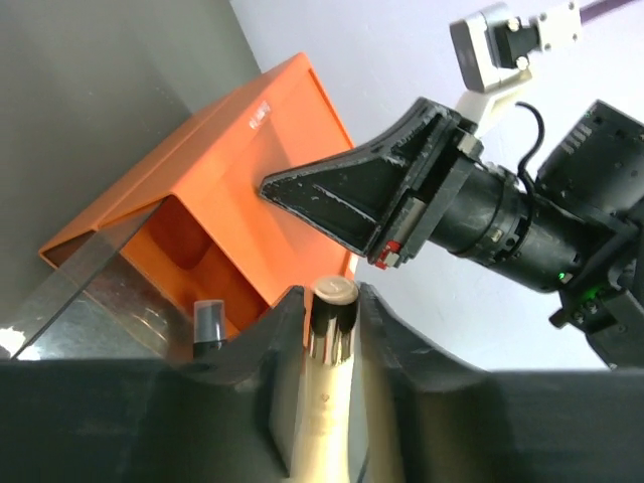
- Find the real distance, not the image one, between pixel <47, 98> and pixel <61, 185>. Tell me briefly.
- Close to 0.070 m.
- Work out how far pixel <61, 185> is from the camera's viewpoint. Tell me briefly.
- 0.293 m from the camera.
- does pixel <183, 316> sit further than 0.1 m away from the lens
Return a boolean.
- True
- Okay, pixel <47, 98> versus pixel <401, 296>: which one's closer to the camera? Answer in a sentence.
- Pixel <47, 98> is closest.
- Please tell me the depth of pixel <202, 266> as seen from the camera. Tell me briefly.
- Roughly 0.287 m.
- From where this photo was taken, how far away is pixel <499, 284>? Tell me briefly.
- Maybe 0.607 m.
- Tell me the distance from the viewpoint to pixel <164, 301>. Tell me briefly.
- 0.267 m, roughly.
